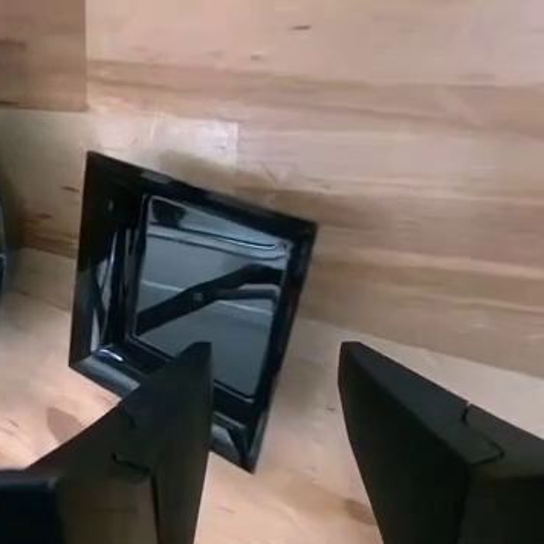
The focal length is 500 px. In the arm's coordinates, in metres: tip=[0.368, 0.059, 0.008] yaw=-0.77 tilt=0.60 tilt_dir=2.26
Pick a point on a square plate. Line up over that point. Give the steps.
Square plate: pixel (196, 329)
Where the gripper would land: (288, 355)
Gap right in the picture ~ -0.029 m
Gap up in the picture ~ -0.002 m
Picture right, in the arm's axes = (cos(yaw), sin(yaw)) = (cos(-0.77), sin(-0.77)) = (0.718, -0.696)
Picture up, in the arm's axes = (-sin(yaw), cos(yaw)) = (0.696, 0.718)
Move = gap right * picture right + gap up * picture up = -0.029 * (0.718, -0.696) + (-0.002) * (0.696, 0.718) = (-0.022, 0.019) m
New position = tip + move = (0.368, 0.059) + (-0.022, 0.019) = (0.346, 0.078) m
Distance to move = sqrt((-0.022)**2 + 0.019**2) = 0.029 m
Lined up already (within 0.02 m)? 0.029 >= 0.02, so no
